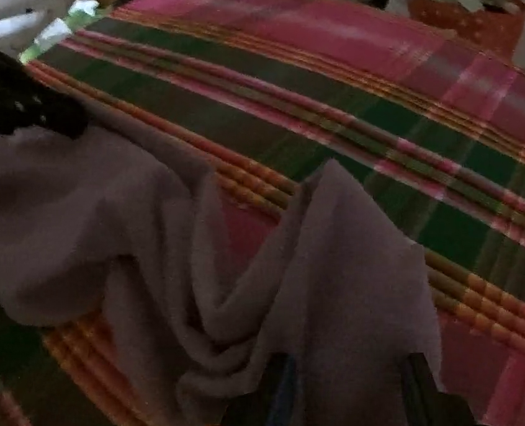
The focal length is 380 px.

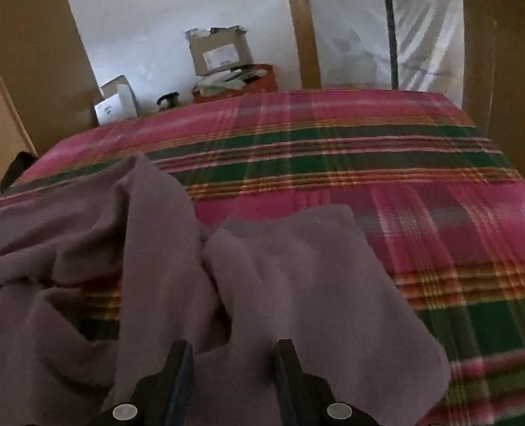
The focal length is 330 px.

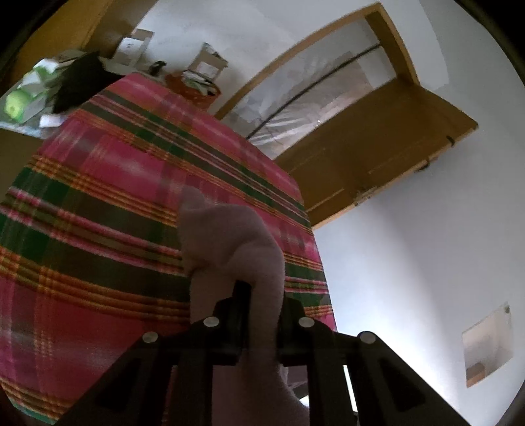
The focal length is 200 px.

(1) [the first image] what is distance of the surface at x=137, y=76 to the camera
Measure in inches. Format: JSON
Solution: {"answer_in": 12.9}
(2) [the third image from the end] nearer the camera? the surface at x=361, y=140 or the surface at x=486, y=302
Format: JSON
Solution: {"answer": "surface at x=486, y=302"}
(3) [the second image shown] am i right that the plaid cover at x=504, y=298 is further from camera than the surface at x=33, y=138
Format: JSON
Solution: {"answer": false}
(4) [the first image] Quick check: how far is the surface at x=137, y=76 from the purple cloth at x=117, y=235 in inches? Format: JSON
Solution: {"answer_in": 8.2}
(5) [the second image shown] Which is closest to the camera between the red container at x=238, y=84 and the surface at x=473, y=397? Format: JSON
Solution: {"answer": "surface at x=473, y=397"}
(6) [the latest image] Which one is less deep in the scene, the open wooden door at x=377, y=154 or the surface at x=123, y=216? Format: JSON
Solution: {"answer": "surface at x=123, y=216"}
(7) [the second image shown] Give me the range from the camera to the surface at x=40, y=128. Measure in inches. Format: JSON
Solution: {"answer_in": 40.4}
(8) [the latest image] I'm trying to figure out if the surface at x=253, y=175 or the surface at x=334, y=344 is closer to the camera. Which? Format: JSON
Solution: {"answer": "surface at x=334, y=344"}
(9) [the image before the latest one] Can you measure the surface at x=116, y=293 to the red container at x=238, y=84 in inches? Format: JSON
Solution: {"answer_in": 40.1}
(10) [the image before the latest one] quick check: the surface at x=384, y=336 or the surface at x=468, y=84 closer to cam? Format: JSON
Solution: {"answer": "surface at x=384, y=336"}
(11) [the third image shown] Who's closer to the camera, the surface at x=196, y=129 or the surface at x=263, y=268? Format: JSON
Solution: {"answer": "surface at x=263, y=268"}
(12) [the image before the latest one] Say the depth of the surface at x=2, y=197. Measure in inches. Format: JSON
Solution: {"answer_in": 17.8}
